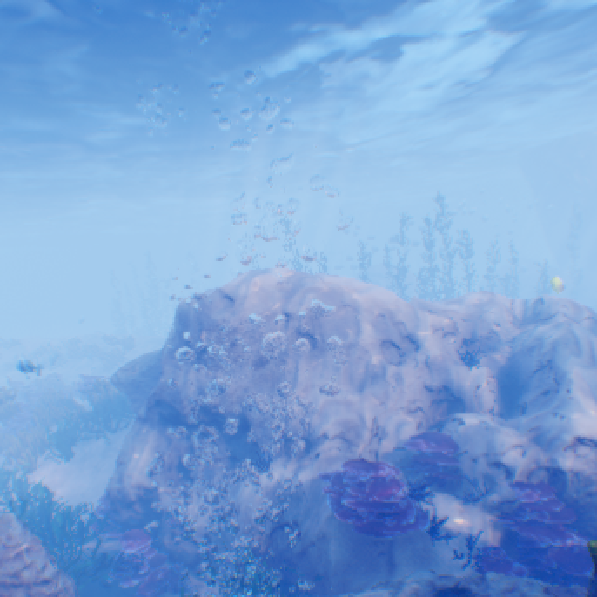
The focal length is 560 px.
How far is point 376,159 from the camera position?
44488 mm

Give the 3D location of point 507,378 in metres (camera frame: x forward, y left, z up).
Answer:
(12.88, -4.79, -1.90)

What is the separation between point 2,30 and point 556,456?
16.8 metres

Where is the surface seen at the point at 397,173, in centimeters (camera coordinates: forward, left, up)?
(5427, -931, 1161)

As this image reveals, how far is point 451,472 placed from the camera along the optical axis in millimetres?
10276

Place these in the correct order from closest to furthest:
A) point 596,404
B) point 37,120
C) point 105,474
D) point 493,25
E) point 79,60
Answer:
1. point 596,404
2. point 105,474
3. point 79,60
4. point 493,25
5. point 37,120

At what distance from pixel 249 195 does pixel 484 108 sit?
99.4 feet

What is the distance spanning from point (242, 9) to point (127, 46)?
12.8ft

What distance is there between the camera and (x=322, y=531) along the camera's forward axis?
942 cm

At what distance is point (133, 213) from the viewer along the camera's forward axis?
60.9 m

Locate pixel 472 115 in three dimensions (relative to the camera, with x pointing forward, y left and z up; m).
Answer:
(33.14, -9.89, 10.28)

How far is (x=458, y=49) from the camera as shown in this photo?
848 inches

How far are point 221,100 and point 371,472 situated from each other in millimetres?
19242

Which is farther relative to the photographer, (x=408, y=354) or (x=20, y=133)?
(x=20, y=133)

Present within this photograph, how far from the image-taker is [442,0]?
17.1 m

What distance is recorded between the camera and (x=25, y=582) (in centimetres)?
877

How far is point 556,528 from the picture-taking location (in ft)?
29.3

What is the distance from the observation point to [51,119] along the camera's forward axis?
77.6 ft

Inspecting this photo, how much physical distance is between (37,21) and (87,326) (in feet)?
213

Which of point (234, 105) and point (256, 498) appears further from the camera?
point (234, 105)

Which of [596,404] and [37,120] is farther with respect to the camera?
[37,120]

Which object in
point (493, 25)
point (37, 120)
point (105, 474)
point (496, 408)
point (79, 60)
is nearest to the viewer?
point (496, 408)

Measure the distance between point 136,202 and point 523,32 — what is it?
39.6 meters
